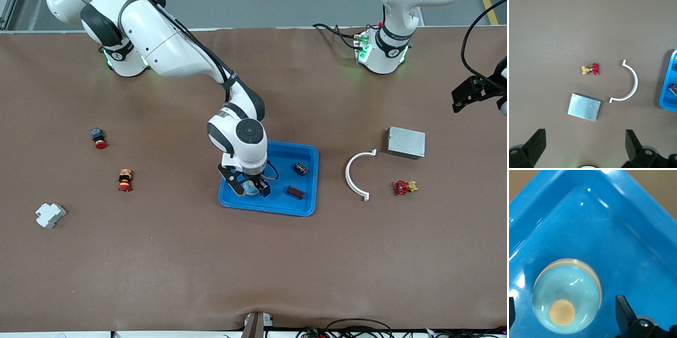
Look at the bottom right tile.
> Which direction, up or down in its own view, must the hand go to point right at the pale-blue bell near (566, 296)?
up
